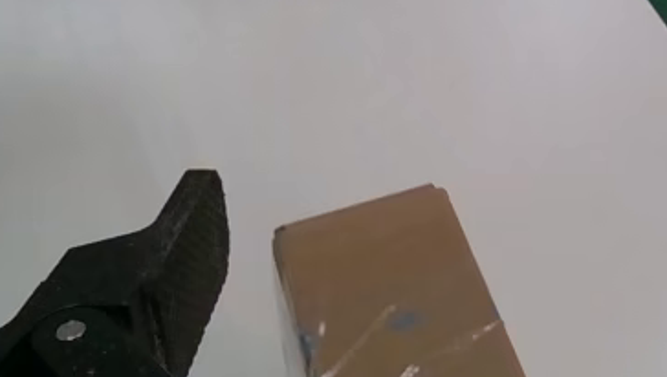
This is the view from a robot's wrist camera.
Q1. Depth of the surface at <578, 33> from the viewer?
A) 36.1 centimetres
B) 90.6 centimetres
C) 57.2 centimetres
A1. C

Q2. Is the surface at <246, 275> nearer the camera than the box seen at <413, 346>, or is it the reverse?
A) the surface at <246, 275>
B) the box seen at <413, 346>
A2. B

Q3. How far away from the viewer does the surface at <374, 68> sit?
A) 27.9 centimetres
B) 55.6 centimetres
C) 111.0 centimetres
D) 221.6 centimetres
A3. B

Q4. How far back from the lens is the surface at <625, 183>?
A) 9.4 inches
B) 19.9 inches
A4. B

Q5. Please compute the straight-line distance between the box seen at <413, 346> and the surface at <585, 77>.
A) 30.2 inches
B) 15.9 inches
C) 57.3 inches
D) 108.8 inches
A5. B

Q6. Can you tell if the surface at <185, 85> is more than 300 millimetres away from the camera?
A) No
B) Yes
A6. B

